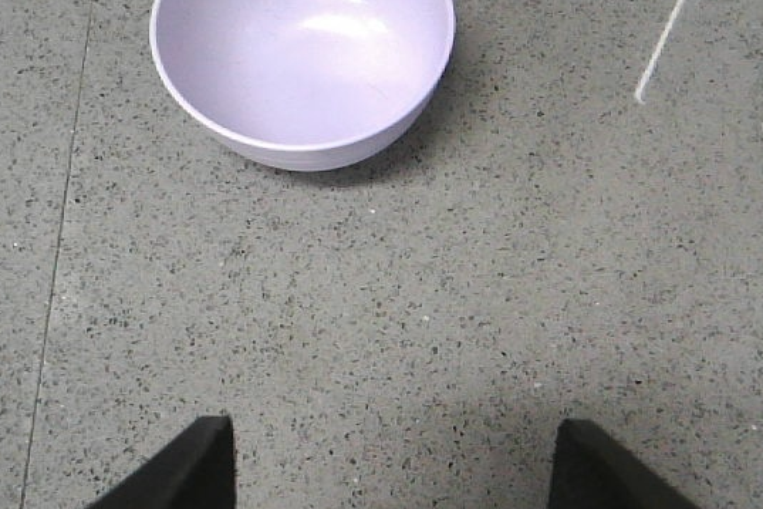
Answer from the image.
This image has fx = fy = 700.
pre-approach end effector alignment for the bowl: Left 0.04 m, up 0.05 m.
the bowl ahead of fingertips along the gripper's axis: 0.27 m.
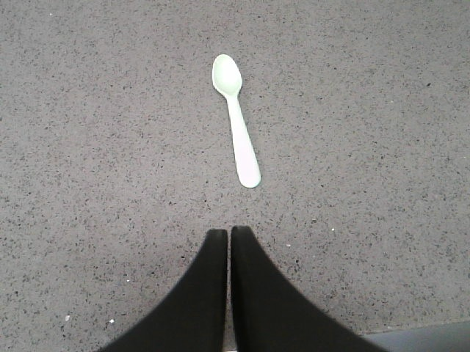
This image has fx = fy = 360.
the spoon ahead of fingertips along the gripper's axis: 0.31 m.
